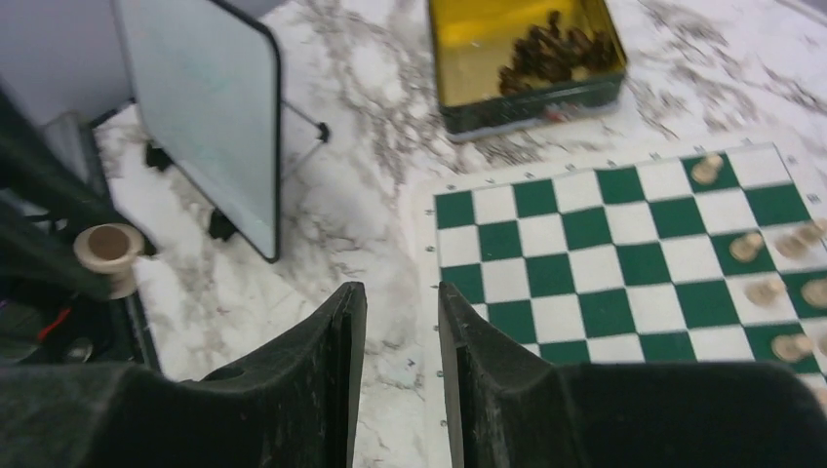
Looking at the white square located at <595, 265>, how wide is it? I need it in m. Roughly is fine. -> about 0.04 meters
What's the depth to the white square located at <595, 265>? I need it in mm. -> about 351 millimeters
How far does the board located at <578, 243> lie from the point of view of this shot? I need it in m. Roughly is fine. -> about 0.36 meters
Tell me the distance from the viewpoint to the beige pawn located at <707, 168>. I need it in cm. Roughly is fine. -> about 35 centimeters
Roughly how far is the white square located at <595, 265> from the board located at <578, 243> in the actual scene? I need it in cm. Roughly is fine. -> about 2 centimeters
